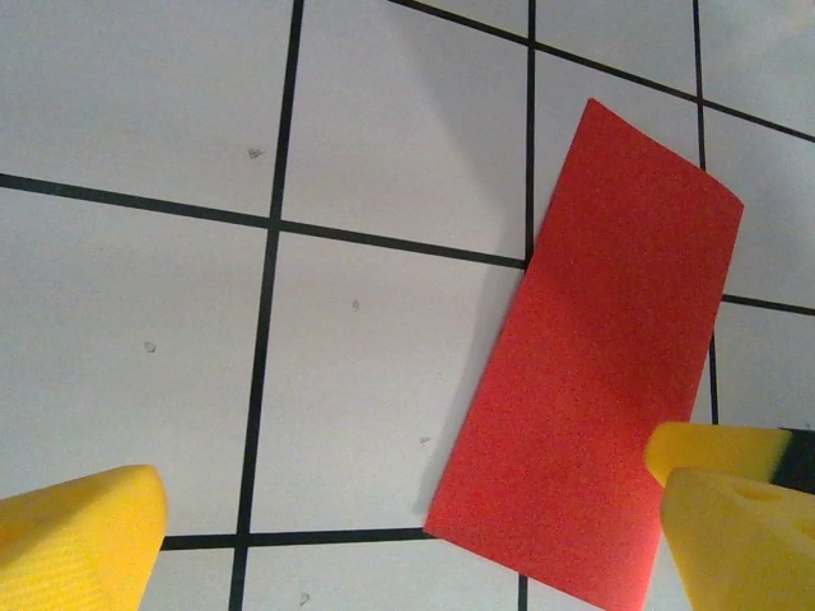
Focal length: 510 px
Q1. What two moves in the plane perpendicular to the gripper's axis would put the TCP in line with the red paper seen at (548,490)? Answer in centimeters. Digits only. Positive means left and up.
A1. (-5.2, -7.4)

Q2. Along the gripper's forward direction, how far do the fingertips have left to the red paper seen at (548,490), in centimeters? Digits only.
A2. 7.2

